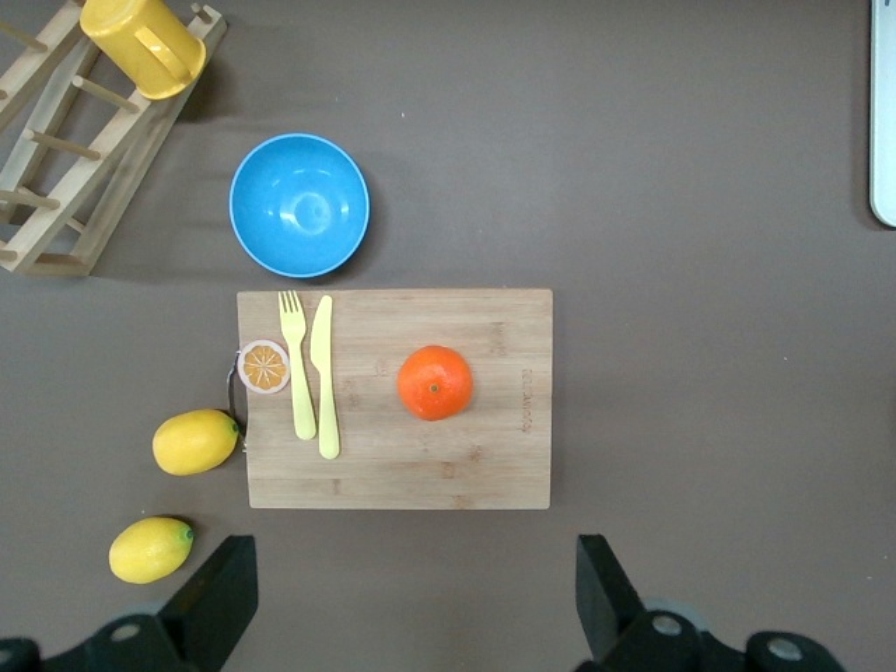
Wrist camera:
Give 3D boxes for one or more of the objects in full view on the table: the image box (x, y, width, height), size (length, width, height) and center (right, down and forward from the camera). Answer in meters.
- yellow lemon: [153, 409, 86, 67], [0.074, 0.063, 0.054], [-0.258, 0.108, 0.570] m
- blue bowl: [230, 133, 140, 144], [0.132, 0.125, 0.051], [-0.142, -0.127, 0.544] m

